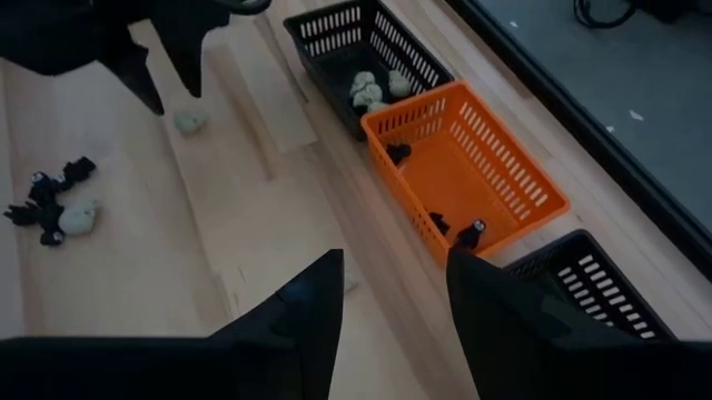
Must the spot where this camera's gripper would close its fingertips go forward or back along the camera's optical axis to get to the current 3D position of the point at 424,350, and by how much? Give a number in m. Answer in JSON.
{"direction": "forward", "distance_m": 0.172}

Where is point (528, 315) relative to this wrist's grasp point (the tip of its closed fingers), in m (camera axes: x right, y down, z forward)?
(0.021, 0.002, -0.043)

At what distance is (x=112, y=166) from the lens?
342mm

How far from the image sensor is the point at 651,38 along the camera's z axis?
162.9 cm

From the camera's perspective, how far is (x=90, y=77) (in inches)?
15.46

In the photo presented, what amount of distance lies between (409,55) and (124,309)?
14.00 inches

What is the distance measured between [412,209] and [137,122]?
0.961 feet

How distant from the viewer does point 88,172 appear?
13.13 inches

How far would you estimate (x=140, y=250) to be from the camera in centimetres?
30.5

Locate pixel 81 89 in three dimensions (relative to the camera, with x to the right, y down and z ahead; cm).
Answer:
(-29.8, -12.2, 38.4)

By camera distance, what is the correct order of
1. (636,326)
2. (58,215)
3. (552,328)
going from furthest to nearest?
1. (58,215)
2. (636,326)
3. (552,328)

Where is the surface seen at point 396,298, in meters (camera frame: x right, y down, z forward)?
(0.031, 0.079, 0.300)

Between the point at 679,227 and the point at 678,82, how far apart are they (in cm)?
165.0

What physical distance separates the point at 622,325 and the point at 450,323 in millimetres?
127

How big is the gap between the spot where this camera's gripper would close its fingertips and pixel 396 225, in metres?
0.22

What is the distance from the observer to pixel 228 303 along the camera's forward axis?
0.29 m

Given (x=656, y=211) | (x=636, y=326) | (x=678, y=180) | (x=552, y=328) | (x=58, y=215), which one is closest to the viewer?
(x=552, y=328)

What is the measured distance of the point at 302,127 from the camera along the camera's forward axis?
1.238ft

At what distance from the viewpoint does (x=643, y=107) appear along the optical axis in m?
1.42

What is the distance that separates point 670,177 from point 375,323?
1.48 meters

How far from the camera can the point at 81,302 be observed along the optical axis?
0.28 metres

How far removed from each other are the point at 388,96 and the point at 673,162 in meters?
1.42

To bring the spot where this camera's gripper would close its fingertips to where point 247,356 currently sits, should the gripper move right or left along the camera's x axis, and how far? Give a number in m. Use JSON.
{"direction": "left", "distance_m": 0.023}

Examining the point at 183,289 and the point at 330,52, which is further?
the point at 330,52

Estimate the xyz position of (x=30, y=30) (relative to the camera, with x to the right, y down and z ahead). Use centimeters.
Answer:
(-19.6, -10.3, 21.4)

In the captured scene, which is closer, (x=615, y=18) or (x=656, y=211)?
(x=656, y=211)

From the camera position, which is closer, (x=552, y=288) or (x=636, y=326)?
(x=636, y=326)
